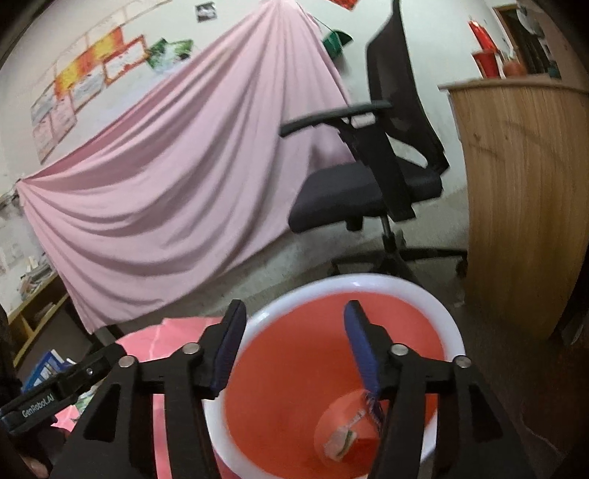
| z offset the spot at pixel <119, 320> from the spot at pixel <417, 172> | 43.6 cm |
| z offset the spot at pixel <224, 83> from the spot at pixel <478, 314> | 24.3 cm |
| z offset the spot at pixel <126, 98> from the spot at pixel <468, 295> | 12.1 cm |
